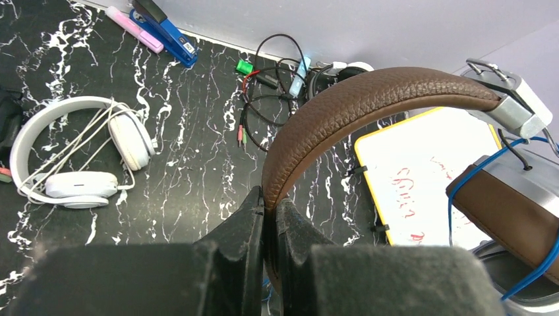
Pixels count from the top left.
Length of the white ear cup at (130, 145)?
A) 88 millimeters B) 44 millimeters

A

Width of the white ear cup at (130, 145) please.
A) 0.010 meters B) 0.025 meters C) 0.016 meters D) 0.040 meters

D

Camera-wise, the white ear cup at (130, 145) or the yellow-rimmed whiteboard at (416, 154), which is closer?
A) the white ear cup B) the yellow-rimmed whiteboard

A

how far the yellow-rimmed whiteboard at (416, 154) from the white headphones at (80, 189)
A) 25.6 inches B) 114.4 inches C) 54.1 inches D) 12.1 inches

A

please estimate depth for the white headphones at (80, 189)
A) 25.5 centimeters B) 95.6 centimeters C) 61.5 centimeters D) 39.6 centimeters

D

